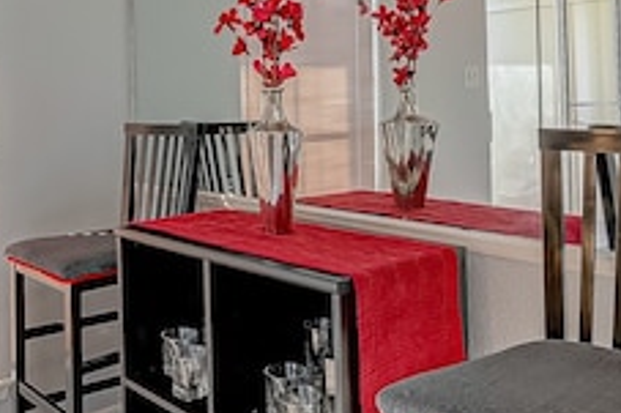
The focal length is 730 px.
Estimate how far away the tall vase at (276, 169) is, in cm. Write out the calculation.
Edges: (273, 86), (273, 233)
Real span ≈ 34.7 cm
Apparent span = 233 - 86 = 147 px
Distance from the camera = focal length · real span / apparent span = 730 · 34.7 / 147 = 172.3 cm
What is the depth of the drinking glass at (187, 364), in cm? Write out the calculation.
Edges: (182, 325), (189, 402)
Real span ≈ 18.4 cm
Apparent span = √((189 - 182)² + (402 - 325)²) = 77 px
Distance from the camera = focal length · real span / apparent span = 730 · 18.4 / 77 = 174.4 cm
